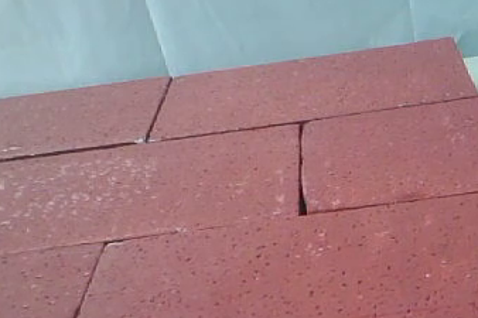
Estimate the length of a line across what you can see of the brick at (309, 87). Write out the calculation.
Physical size ≈ 23.3 cm
Edge pixels: (162, 109), (464, 66)
Size in pixels = √((464 − 162)² + (109 − 66)²) = 305 px
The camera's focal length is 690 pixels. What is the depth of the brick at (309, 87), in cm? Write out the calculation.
Depth = focal length × physical size / size in pixels = 690 × 23.3 / 305 = 52.7 cm
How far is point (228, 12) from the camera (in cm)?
65.6
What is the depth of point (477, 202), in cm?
38.2
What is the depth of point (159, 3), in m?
0.653
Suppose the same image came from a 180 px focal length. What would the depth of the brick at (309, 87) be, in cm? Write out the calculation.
Depth = focal length × physical size / size in pixels = 180 × 23.3 / 305 = 13.8 cm
